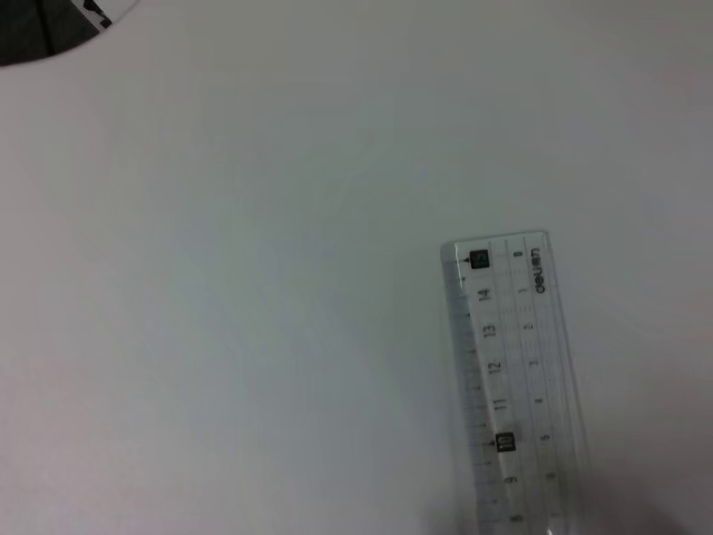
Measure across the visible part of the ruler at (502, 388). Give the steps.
Physical size ≈ 3.1 cm
Opposite edges: (461, 394), (572, 379)
Apparent size = √((572 - 461)² + (394 - 379)²) = 112 px
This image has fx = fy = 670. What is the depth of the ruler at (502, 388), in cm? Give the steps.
Distance from the camera = focal length × physical size / apparent size = 670 × 3.1 / 112 = 18.5 cm
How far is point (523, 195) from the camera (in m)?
0.187
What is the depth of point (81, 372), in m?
0.194
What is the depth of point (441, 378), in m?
0.188
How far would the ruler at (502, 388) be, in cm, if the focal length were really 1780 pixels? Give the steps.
Distance from the camera = focal length × physical size / apparent size = 1780 × 3.1 / 112 = 49.3 cm
